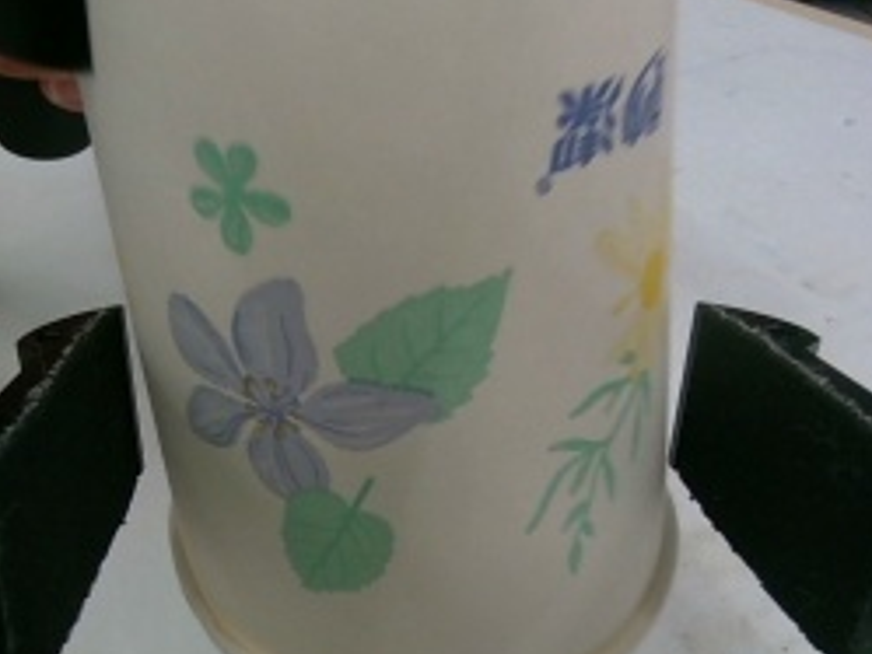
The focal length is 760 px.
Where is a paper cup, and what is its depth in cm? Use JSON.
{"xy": [386, 141], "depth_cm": 6.3}
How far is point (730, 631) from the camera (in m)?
0.180
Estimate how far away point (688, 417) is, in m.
0.110
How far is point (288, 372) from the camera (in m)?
0.075
